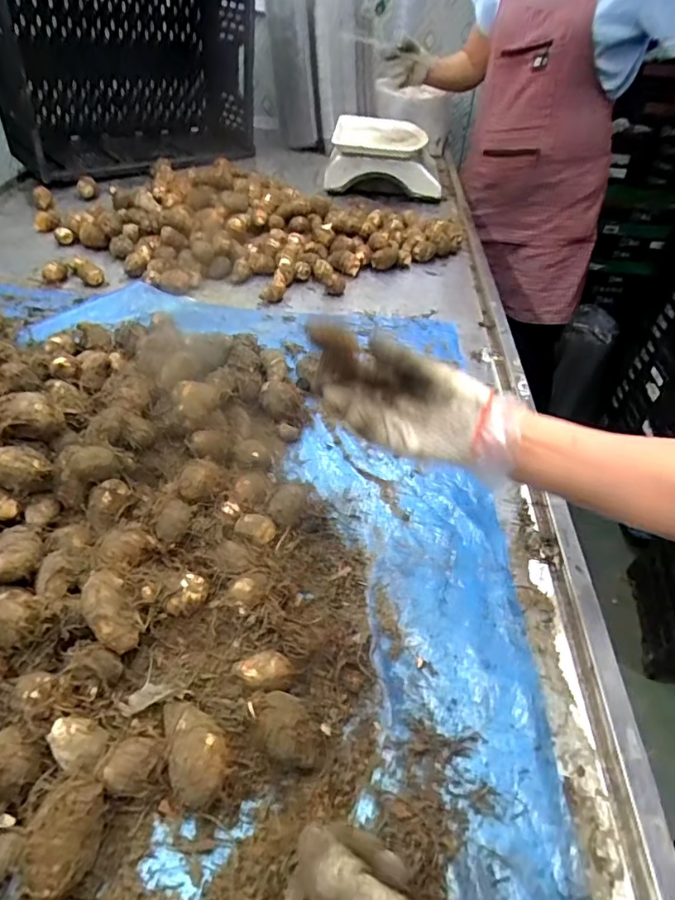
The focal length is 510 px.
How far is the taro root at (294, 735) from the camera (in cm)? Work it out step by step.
Edges: (263, 695), (311, 770)
Real size ~ 6.5 cm
Size in the image = sqrt((311 - 263)**2 + (770 - 695)**2) = 89 px
Distance = focal length * real size / size in the image = 510 * 6.5 / 89 = 37.2 cm
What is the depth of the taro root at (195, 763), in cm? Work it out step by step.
Edges: (191, 703), (200, 810)
Real size ~ 7.7 cm
Size in the image = sqrt((200 - 191)**2 + (810 - 703)**2) = 107 px
Distance = focal length * real size / size in the image = 510 * 7.7 / 107 = 36.7 cm
